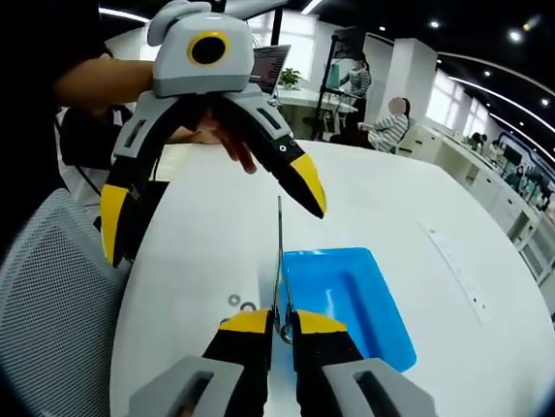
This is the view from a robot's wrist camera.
sensor-to-spot at pixel (x=159, y=278) distance: 23.4 centimetres
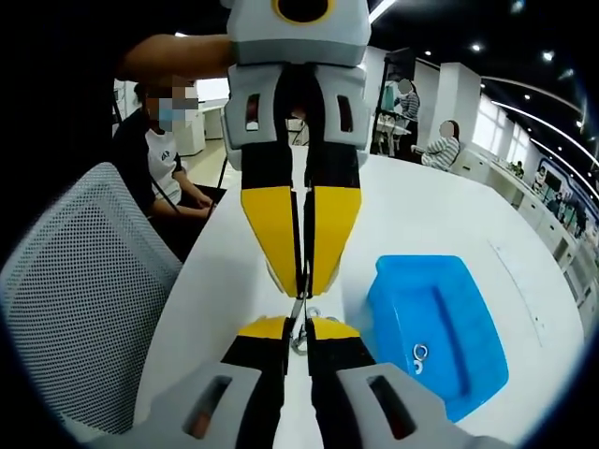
sensor-to-spot at pixel (x=198, y=152) distance: 281.4 centimetres
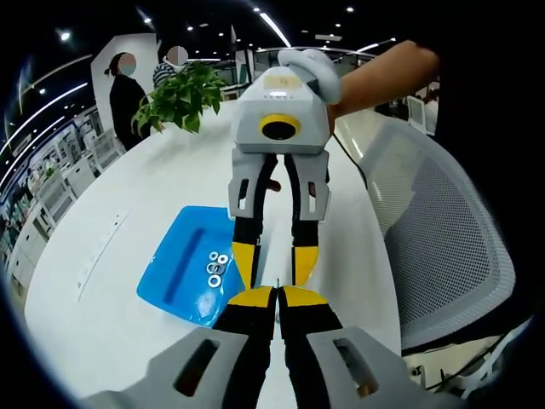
sensor-to-container seen at (x=174, y=273) distance: 22.9 centimetres
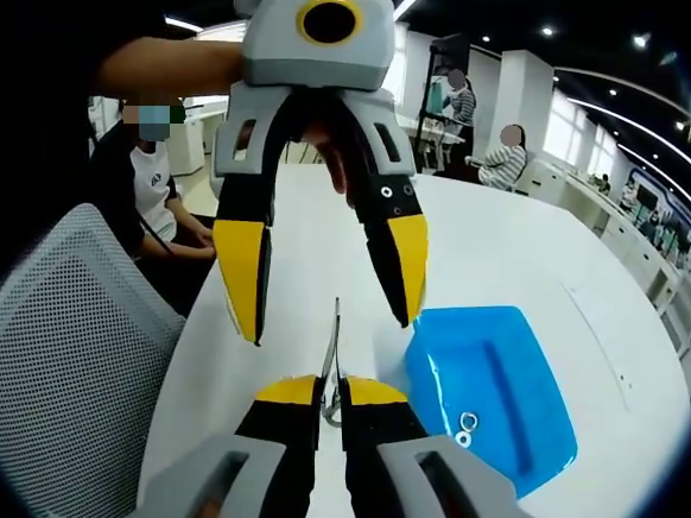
sensor-to-spot at pixel (x=172, y=237) distance: 67.9 centimetres
